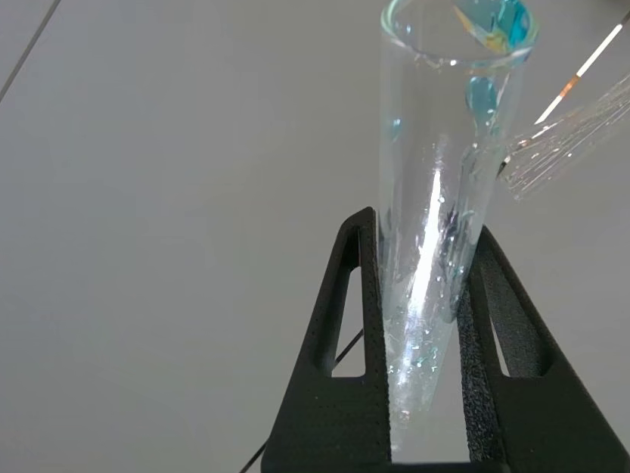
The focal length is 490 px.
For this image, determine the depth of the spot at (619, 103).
around 350mm
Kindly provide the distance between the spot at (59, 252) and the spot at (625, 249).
around 516mm
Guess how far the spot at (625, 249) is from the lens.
around 360mm
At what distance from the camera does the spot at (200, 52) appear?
around 442mm
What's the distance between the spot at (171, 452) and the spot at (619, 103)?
around 523mm
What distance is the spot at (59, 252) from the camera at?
around 509mm
